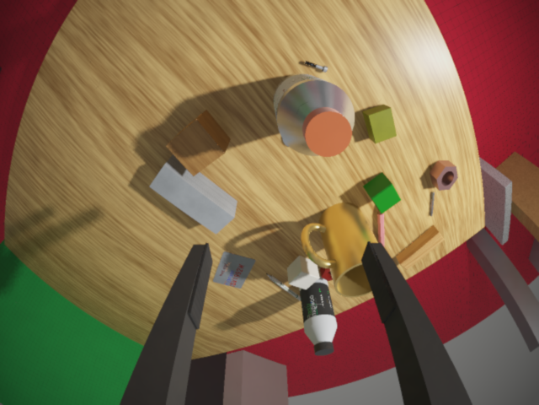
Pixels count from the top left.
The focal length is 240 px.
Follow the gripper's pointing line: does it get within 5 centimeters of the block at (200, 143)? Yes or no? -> No.
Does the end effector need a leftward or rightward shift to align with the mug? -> Right.
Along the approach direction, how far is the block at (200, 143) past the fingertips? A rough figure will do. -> About 14 centimeters.
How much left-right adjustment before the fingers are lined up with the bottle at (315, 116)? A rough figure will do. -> 2 centimeters to the right.
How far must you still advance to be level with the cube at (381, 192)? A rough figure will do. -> About 15 centimeters.
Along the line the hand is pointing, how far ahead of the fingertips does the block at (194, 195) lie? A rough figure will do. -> About 14 centimeters.
